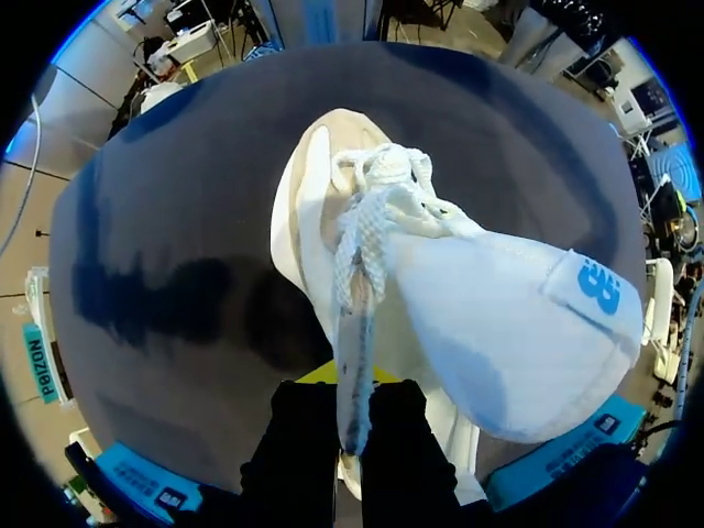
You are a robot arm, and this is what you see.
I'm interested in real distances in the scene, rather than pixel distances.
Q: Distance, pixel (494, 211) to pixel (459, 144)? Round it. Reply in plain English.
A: 8 cm or so.
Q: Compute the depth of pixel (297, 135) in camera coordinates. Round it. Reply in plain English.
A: Roughly 20 cm from the viewpoint.
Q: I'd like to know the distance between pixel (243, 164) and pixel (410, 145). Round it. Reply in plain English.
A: Just about 17 cm.
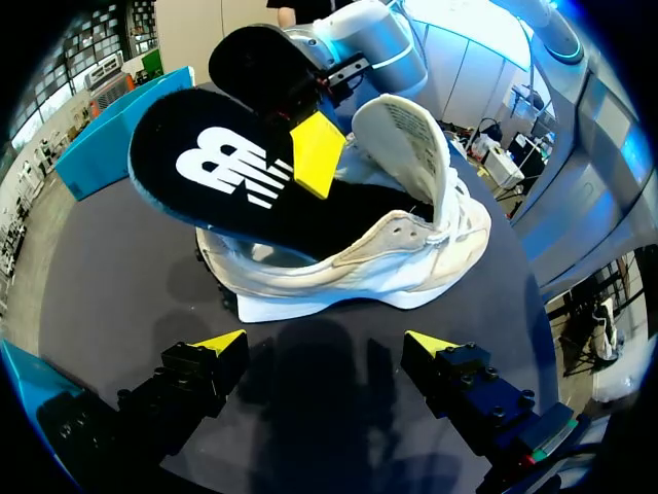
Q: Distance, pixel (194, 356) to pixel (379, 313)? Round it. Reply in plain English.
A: 17 cm or so.
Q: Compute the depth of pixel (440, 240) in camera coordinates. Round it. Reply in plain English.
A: Roughly 13 cm from the viewpoint.
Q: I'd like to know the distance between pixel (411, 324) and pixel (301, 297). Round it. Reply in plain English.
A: Just about 11 cm.
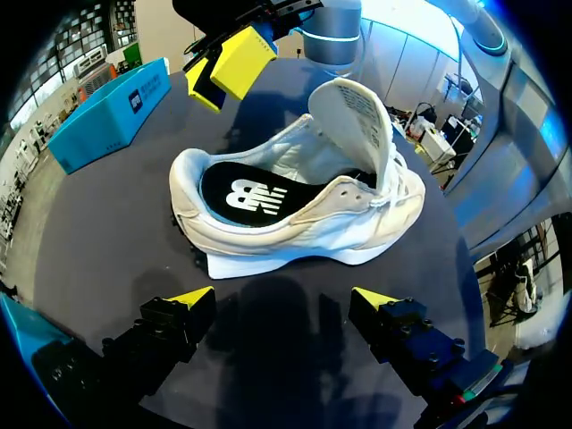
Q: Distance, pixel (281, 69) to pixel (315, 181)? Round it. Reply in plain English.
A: 65 cm or so.
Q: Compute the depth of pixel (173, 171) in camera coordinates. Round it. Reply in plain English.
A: Roughly 10 cm from the viewpoint.
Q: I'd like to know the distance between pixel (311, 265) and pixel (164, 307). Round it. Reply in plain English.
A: Just about 16 cm.
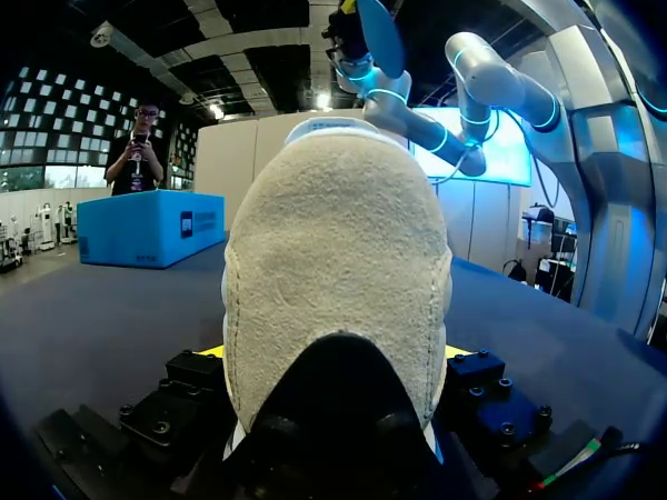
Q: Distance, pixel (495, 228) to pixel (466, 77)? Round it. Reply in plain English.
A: 238 cm or so.
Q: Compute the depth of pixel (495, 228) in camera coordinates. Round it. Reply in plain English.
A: Roughly 215 cm from the viewpoint.
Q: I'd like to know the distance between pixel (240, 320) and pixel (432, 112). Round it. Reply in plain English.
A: Just about 220 cm.
